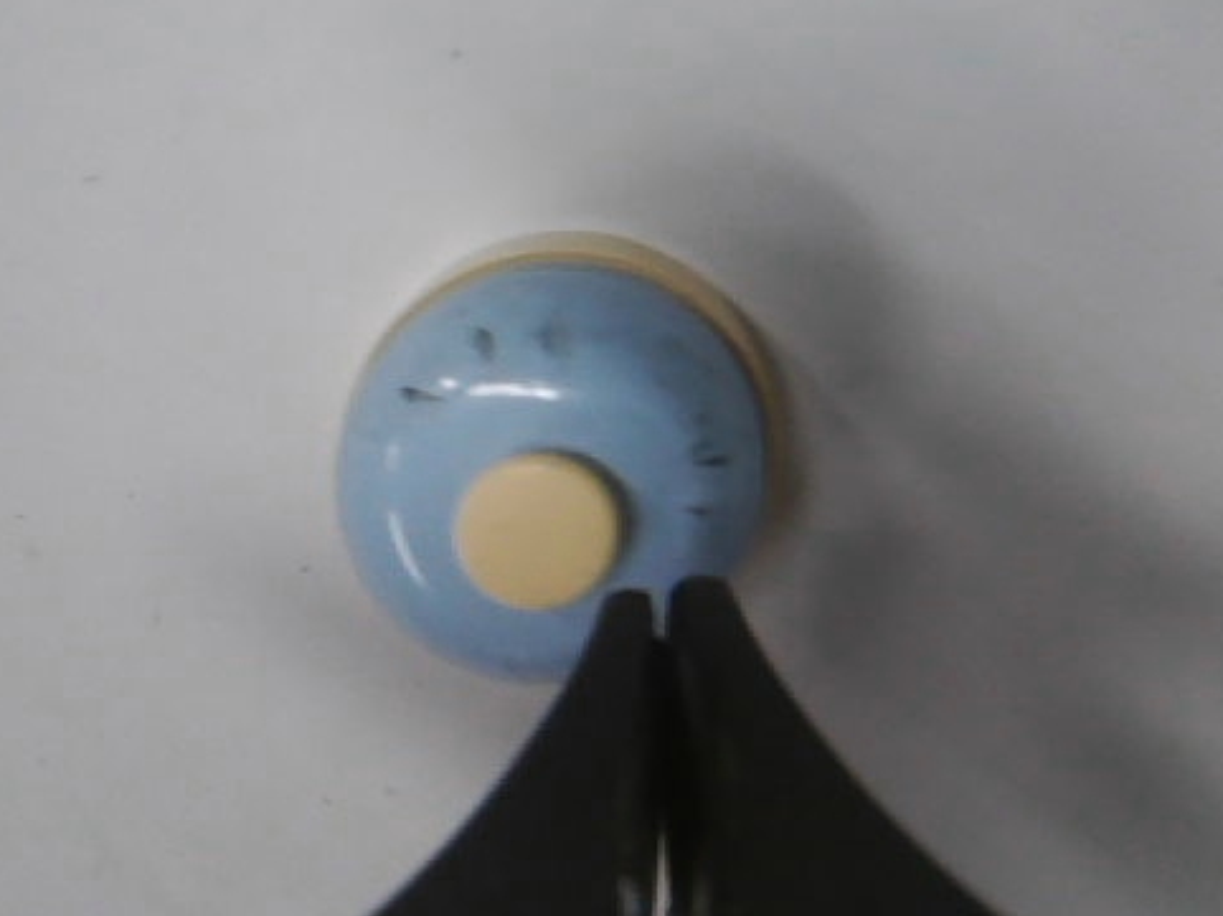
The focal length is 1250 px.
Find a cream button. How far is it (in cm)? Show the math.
Pixel: (536, 531)
Endpoints: (455, 531), (622, 531)
Size in the image = 622 - 455 = 167 px
Actual size ≈ 2.0 cm
Depth = focal length × actual size / size in the image = 1250 × 2.0 / 167 = 15.0 cm
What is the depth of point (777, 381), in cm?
18.6
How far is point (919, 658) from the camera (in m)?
0.196
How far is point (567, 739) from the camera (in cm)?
8.5
